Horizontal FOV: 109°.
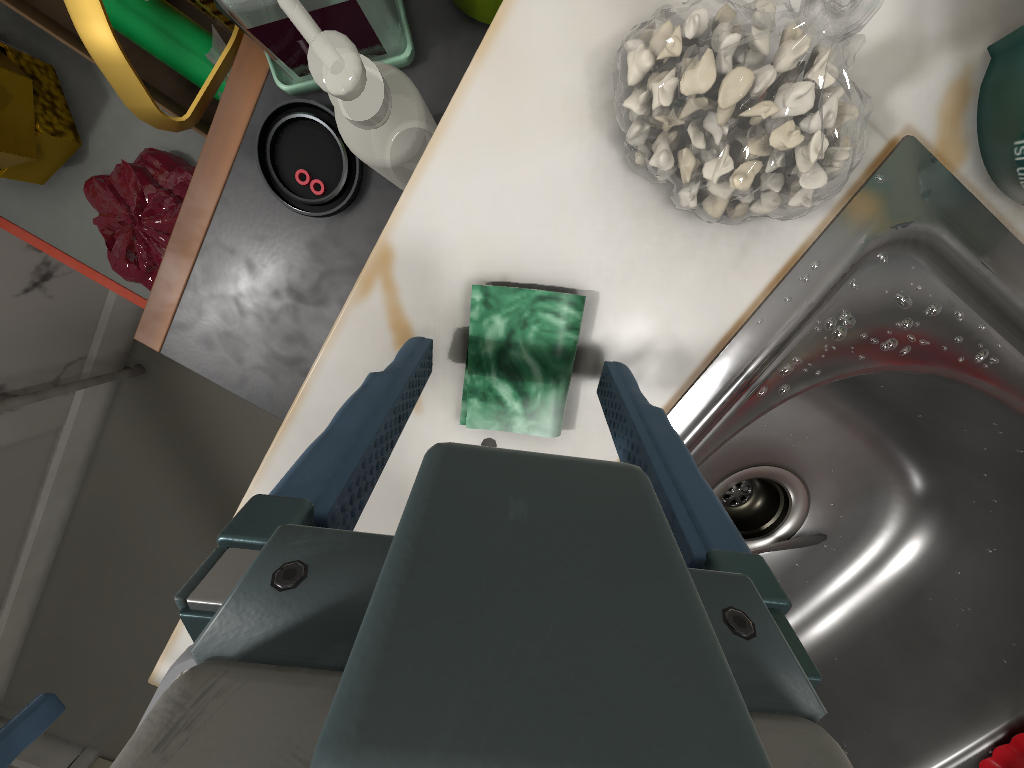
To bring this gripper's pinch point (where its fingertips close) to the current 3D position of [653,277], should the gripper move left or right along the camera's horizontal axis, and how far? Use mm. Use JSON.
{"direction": "right", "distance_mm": 64}

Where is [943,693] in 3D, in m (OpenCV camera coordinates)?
(0.357, 0.256, 0.303)

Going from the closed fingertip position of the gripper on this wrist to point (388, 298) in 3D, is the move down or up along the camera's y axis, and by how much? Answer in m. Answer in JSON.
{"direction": "up", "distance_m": 0.033}

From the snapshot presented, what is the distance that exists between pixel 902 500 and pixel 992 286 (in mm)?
279

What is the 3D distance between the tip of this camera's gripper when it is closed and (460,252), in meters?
0.059

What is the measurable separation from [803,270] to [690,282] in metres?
0.051

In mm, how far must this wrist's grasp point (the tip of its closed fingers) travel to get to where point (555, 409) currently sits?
30

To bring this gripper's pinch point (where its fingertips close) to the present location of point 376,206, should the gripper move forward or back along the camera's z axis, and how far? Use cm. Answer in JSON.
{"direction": "forward", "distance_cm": 10.4}

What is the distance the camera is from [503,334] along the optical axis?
170 mm

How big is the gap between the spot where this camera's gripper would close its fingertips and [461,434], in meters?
0.054

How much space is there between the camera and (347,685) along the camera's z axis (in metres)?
0.026

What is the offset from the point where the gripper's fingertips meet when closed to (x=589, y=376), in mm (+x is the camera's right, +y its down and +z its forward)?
(37, 4, 18)

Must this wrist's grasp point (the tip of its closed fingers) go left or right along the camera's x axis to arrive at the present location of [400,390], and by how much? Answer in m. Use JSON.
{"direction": "left", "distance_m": 0.039}

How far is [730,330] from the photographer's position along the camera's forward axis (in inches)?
7.07

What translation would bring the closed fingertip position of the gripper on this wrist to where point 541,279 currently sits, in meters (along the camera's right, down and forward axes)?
(0.012, -0.041, 0.004)

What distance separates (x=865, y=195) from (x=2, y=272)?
1186 millimetres

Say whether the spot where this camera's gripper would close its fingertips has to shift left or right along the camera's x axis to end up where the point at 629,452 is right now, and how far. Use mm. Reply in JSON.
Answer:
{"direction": "right", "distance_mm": 37}

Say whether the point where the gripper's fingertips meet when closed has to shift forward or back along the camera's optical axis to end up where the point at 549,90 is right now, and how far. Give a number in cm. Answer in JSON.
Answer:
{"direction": "back", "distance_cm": 1.8}

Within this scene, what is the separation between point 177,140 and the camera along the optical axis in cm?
47.7

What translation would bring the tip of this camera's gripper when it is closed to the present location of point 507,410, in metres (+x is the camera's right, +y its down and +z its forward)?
(-0.005, 0.021, 0.012)
